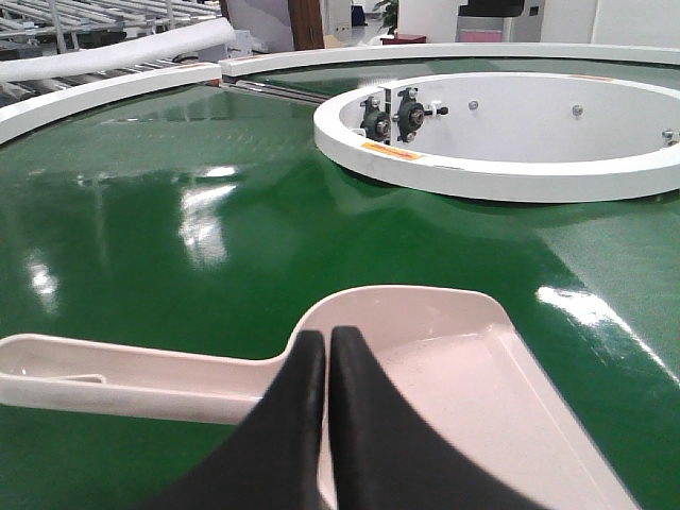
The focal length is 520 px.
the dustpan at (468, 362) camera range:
33.8 centimeters
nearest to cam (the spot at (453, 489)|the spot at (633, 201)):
the spot at (453, 489)
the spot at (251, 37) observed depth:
191.2 centimeters
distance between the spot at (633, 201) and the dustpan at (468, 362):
34.8 centimeters
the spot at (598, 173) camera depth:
54.7 centimeters
